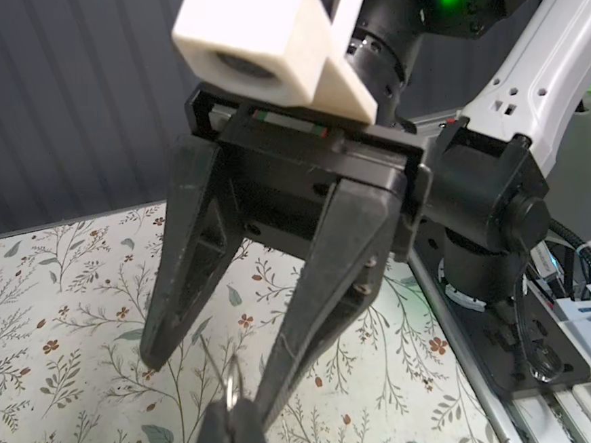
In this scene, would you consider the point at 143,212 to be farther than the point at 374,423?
Yes

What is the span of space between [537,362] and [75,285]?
46.7 centimetres

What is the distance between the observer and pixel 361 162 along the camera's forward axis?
0.532 feet

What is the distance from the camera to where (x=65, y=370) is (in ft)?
1.45

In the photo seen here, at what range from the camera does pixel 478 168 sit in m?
0.35

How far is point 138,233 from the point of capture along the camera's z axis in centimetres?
59.0

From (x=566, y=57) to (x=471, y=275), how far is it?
17.3 centimetres

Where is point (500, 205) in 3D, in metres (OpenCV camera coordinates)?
(0.139, -0.013, 0.345)

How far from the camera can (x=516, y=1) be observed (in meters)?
0.23

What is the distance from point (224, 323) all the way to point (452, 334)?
8.19 inches

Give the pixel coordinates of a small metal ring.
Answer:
[231, 378]

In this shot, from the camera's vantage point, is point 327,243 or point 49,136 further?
point 49,136

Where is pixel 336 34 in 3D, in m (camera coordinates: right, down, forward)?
(0.010, -0.045, 0.116)

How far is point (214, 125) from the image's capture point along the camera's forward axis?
0.620 ft

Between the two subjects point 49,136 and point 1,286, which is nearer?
point 1,286

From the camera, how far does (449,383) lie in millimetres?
399

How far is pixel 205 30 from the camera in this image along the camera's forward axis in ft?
0.33

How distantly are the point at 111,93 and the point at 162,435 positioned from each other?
0.42 m
